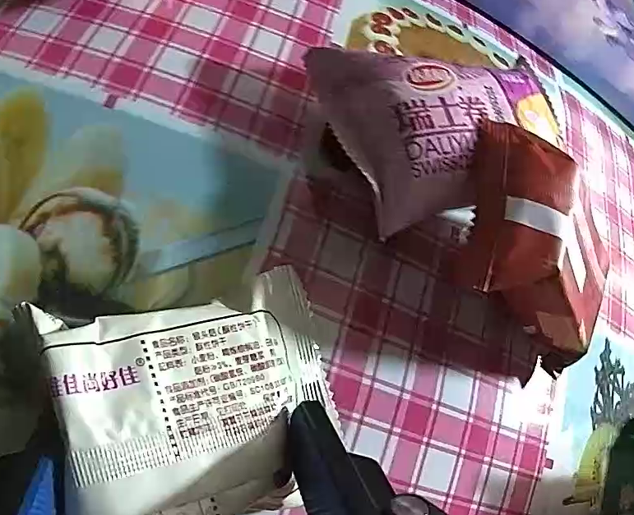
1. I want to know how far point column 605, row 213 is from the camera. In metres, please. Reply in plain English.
It's about 0.221 meters away.
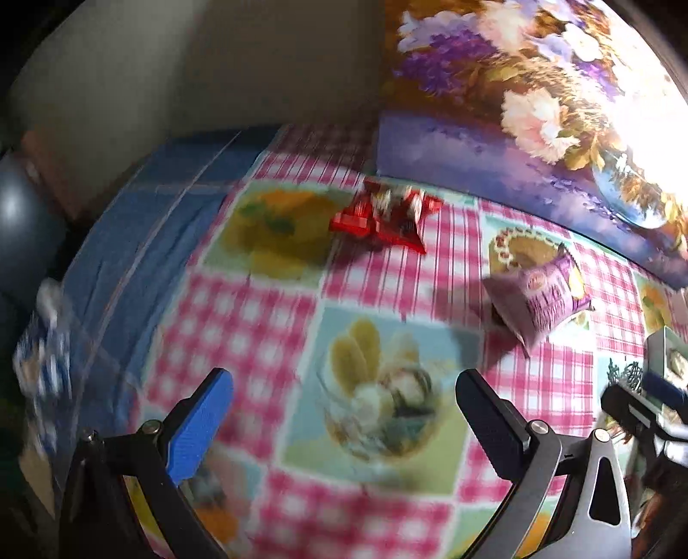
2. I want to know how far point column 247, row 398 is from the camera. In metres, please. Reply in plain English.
It's about 0.163 meters away.
